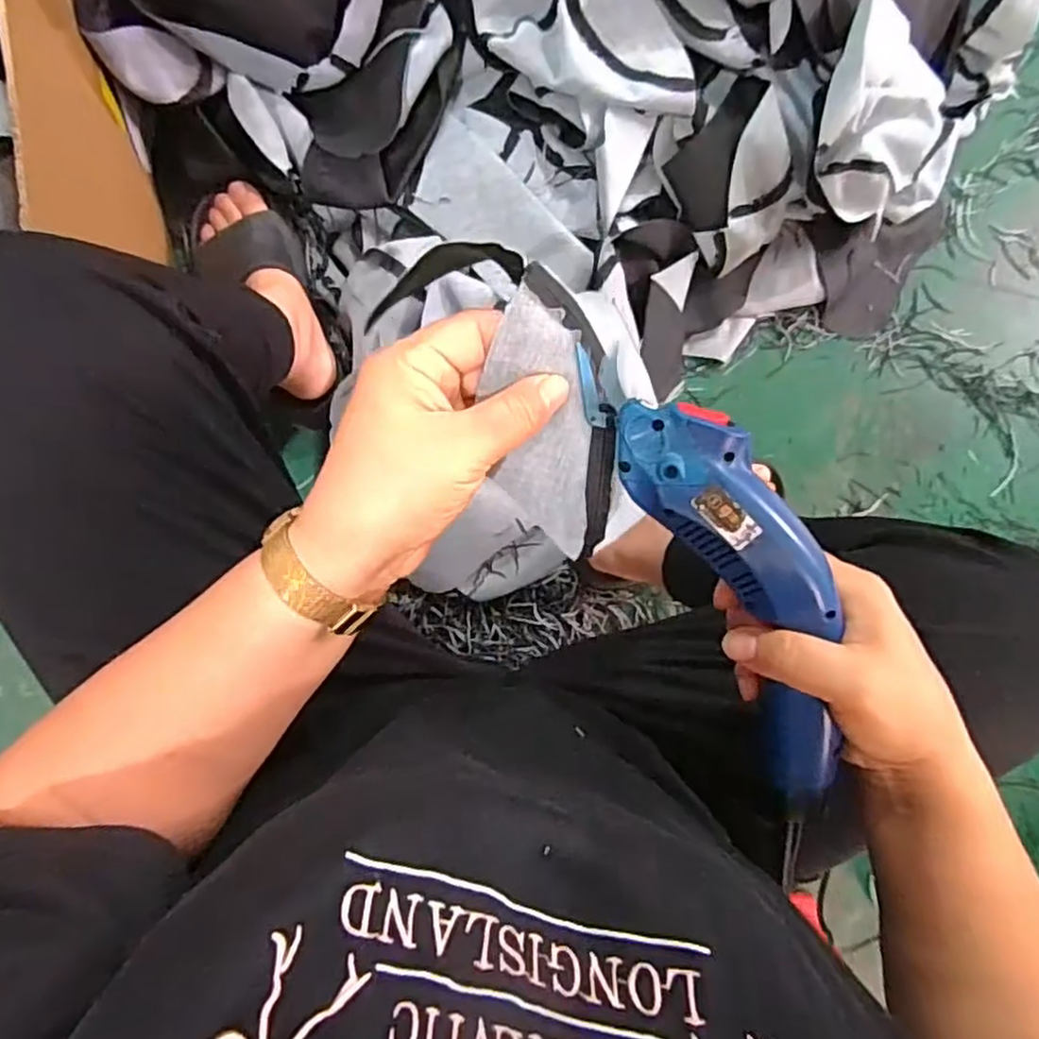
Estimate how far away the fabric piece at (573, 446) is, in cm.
29.9
